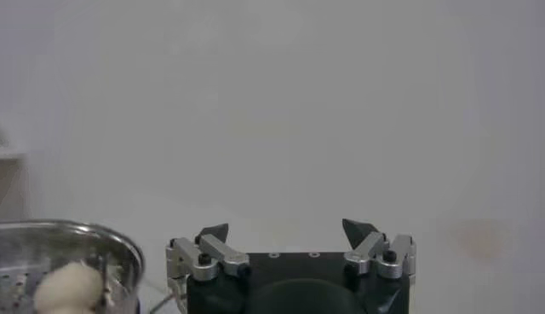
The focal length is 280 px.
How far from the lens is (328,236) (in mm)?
507

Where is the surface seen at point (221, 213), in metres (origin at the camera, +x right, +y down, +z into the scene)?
(-0.110, 0.107, 0.584)

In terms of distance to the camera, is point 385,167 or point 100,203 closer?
point 385,167

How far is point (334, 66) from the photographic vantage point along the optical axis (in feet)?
1.557

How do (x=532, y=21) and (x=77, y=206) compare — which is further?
(x=77, y=206)

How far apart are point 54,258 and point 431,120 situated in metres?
0.630

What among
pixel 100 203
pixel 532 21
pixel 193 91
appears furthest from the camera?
pixel 100 203

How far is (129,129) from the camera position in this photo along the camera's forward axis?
661 mm

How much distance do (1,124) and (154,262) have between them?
0.650m

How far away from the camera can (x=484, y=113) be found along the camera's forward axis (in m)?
0.404

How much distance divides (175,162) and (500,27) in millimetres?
609

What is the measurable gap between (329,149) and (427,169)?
0.158m

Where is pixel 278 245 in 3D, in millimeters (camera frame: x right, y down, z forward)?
(7, 160, 544)

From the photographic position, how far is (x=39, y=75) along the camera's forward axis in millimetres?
750

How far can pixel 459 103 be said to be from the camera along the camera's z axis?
0.414 m

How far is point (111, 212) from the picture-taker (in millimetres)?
709

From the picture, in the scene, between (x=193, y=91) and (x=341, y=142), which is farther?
(x=193, y=91)

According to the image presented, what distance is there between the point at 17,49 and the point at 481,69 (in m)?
1.087

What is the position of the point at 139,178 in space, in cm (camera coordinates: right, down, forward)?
(-32.3, 3.9, 66.6)

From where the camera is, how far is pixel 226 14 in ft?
1.767

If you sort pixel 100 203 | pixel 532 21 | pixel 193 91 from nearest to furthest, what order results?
pixel 532 21, pixel 193 91, pixel 100 203

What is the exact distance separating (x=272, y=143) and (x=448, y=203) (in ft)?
1.011

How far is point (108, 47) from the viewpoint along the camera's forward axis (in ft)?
2.145
